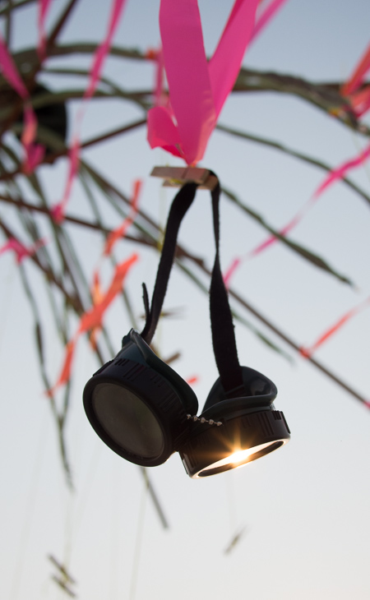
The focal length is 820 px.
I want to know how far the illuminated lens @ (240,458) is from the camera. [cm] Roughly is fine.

approx. 45cm

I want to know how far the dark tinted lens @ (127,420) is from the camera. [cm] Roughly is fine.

approx. 44cm

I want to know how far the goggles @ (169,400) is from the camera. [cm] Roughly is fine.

approx. 42cm

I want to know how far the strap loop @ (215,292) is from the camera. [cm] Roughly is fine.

approx. 48cm

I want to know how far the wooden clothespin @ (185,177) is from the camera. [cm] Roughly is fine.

approx. 50cm

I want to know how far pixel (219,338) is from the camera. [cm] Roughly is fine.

approx. 47cm

